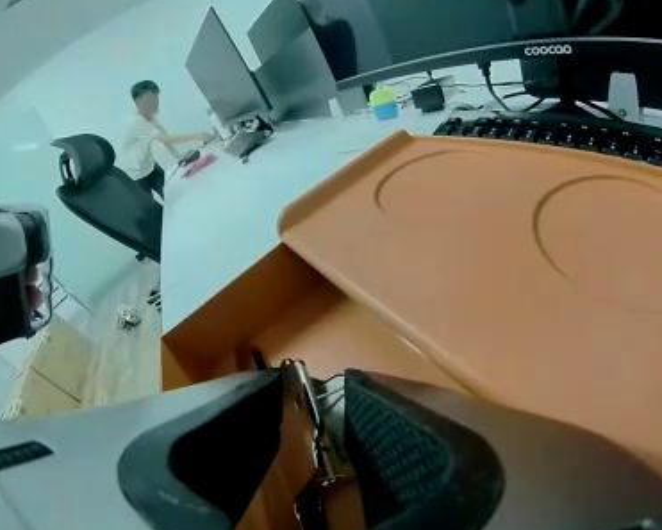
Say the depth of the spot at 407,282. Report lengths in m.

0.116 m

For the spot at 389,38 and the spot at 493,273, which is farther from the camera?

The spot at 389,38

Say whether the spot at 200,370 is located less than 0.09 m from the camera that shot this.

No

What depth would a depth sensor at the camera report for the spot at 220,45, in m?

0.657 m

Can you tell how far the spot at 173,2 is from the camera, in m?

1.829 m

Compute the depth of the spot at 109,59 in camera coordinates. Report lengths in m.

1.763 m

